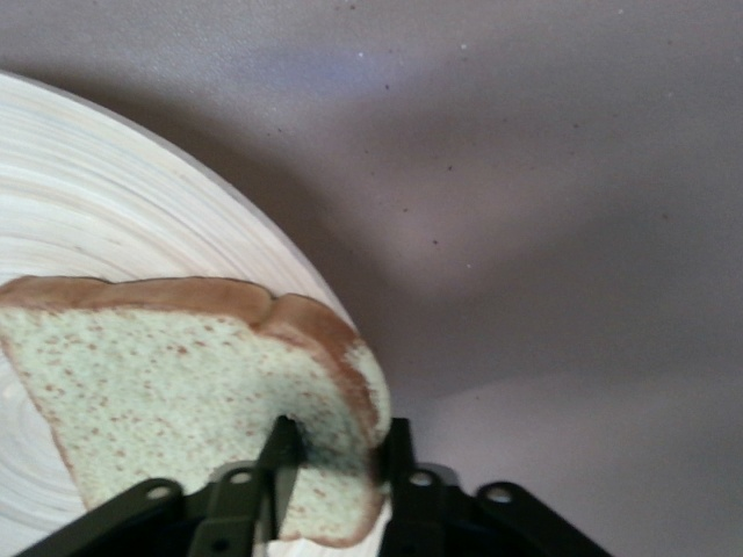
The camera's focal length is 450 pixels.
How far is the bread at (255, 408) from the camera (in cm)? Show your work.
Actual span ≈ 13.4 cm
Edges: (14, 369), (388, 430)
Span in the image = sqrt((388 - 14)^2 + (430 - 369)^2) = 379 px
Distance from the camera = focal length * actual span / span in the image = 450 * 13.4 / 379 = 15.9 cm
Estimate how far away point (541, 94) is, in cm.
15.2
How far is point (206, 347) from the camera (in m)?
0.14
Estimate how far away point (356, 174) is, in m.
0.16
